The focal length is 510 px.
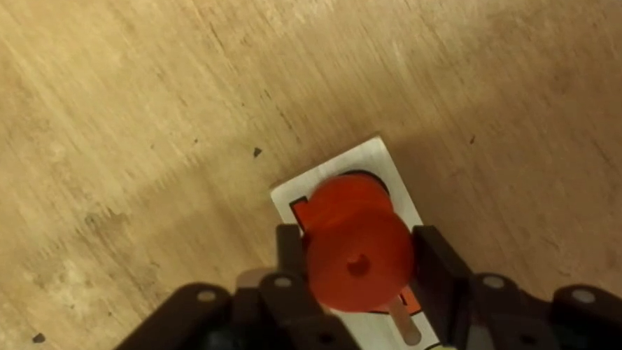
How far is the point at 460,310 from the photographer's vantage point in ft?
0.433

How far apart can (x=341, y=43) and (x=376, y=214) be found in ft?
0.290

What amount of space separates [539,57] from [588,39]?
21 mm

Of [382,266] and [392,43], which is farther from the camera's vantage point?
[392,43]

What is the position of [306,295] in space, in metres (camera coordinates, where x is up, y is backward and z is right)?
(-0.028, -0.120, -0.001)

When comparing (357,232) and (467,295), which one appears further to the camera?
(357,232)

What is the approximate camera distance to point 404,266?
0.167 meters

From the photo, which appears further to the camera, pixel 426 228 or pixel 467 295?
pixel 426 228

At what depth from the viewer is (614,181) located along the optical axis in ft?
0.786

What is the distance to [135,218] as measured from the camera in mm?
233

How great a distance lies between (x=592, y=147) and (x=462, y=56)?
0.231 feet

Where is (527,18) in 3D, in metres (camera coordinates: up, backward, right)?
(0.065, -0.225, 0.090)

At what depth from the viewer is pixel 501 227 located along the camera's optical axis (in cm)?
24.1

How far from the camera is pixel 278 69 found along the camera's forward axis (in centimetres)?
22.4

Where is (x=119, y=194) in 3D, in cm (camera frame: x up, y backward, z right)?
(-0.9, -23.1, -8.9)

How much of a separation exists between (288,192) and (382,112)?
5.4cm

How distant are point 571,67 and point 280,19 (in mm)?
125

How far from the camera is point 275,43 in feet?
0.729

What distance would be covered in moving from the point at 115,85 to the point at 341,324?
0.166 m

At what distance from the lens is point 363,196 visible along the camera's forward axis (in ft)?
0.633

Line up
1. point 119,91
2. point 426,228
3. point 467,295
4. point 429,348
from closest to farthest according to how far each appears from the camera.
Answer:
point 467,295, point 426,228, point 119,91, point 429,348

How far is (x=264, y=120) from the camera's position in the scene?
228mm

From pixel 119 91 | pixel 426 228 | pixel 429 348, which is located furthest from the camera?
pixel 429 348
